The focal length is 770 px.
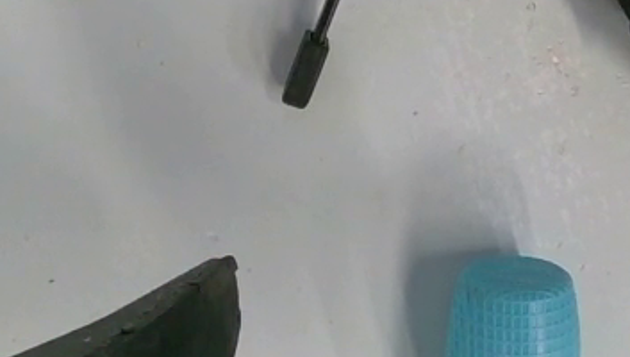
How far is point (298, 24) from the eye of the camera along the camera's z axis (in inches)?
9.30

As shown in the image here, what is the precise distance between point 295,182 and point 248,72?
0.037m

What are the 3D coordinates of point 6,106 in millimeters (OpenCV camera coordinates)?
(-84, -20, 235)

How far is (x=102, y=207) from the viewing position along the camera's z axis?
243 mm

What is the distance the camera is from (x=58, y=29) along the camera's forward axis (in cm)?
23.2

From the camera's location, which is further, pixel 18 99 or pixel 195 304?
pixel 18 99

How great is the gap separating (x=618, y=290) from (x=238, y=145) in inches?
5.63

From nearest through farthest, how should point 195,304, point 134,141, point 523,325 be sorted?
point 195,304 < point 523,325 < point 134,141

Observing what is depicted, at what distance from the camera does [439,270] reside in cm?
25.7

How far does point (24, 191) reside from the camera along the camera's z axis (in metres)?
0.241

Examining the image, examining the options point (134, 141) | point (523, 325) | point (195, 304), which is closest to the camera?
point (195, 304)

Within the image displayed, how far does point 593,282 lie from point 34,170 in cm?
18.4

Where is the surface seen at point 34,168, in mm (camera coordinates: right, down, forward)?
(-78, -3, 239)

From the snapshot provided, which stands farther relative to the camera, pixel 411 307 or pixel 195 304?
pixel 411 307

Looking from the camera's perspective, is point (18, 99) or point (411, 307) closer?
point (18, 99)

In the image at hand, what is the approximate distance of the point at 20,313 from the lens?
24.8 cm

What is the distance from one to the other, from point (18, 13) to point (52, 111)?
28mm

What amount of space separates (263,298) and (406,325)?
4.8cm

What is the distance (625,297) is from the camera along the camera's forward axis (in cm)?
26.6

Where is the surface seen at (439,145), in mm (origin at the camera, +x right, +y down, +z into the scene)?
(41, -11, 248)

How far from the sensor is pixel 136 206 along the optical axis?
244 millimetres

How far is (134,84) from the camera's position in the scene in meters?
0.237
